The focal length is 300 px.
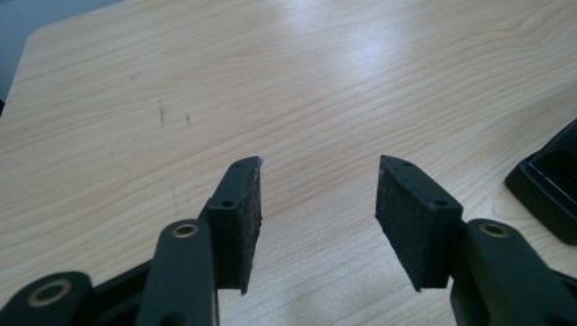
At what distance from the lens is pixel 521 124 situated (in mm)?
193

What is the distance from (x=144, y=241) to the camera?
180 millimetres

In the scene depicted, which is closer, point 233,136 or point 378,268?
point 378,268

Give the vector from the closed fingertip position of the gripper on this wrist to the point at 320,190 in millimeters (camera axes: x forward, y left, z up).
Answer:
(71, -10, -10)

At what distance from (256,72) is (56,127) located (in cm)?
18.5

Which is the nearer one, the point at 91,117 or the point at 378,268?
the point at 378,268

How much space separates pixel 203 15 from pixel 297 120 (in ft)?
0.73

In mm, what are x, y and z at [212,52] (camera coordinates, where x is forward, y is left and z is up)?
(299, 77, 112)

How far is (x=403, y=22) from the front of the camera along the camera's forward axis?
283 millimetres

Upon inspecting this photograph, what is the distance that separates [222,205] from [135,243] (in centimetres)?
13.6

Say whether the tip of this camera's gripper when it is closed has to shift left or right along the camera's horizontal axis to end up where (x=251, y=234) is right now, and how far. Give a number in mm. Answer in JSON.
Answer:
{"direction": "left", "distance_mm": 20}

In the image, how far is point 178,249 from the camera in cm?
6.2

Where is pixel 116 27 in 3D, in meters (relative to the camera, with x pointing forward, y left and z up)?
(0.366, 0.216, 0.169)

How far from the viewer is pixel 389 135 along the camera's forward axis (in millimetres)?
203

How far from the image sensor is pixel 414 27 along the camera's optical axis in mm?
275

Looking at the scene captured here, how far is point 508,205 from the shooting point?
16.1 centimetres

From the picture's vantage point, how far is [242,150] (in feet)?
0.70

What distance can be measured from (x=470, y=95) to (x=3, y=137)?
1.284 ft

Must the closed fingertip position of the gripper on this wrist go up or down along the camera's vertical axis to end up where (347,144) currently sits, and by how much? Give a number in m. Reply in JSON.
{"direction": "up", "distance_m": 0.020}

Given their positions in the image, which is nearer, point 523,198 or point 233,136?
point 523,198

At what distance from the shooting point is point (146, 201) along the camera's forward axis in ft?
0.65

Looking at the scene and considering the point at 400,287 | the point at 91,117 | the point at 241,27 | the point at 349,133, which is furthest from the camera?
the point at 241,27

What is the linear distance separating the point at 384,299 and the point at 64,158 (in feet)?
0.83

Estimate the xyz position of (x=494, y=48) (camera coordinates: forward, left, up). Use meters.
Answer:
(0.242, -0.170, 0.095)

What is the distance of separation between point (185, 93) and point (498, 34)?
0.28 metres

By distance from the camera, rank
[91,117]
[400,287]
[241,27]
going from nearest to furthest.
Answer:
[400,287] → [91,117] → [241,27]

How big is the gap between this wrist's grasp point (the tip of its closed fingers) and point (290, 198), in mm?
72
